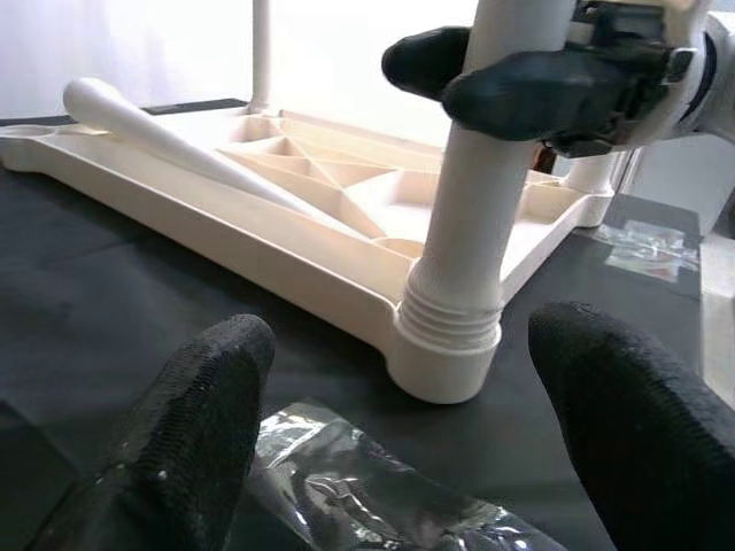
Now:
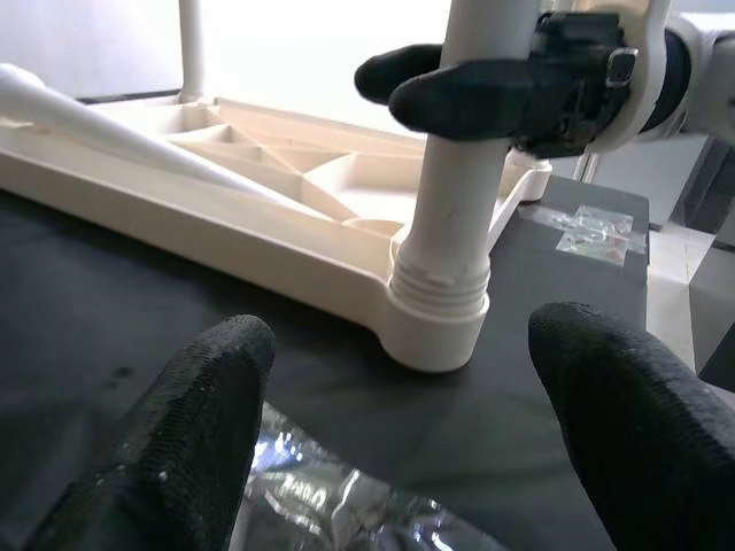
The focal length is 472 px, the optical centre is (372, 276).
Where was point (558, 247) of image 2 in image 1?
[608, 263]
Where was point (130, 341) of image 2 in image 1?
hidden
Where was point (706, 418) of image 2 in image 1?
on the gripper
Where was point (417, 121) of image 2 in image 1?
moved
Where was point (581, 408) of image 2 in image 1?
on the gripper
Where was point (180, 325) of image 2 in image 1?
hidden
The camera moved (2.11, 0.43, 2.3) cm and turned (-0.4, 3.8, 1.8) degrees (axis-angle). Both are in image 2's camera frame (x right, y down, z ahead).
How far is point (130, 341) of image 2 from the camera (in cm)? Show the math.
Same point in image 1: hidden, so can't triangulate
Depth ≈ 24.0 cm
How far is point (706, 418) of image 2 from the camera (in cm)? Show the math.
Same point in image 1: it moves with the camera, so can't triangulate
Depth ≈ 6.0 cm
